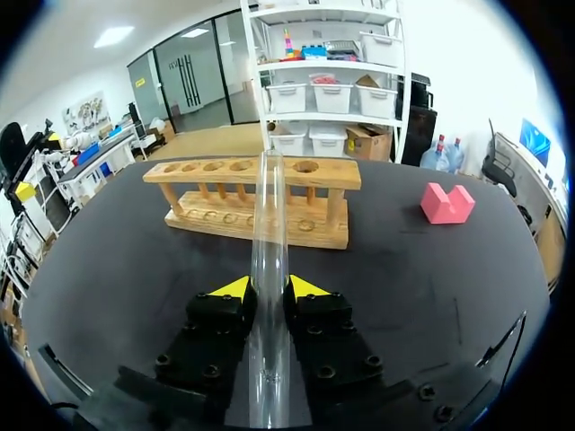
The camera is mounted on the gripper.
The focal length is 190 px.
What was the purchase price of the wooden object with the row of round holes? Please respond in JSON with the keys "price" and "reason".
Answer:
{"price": null, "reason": "The purchase price cannot be determined from the photo."}
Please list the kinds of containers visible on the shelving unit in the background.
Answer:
White plastic bins and a cardboard box.
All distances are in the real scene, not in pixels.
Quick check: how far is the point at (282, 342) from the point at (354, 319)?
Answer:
8.5 centimeters
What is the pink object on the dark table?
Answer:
It is a pink block with a V-shaped notch in its top.
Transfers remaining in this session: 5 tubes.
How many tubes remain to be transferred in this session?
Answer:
There are 5 tubes remaining to be transferred.
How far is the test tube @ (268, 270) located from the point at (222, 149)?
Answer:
258.2 centimeters
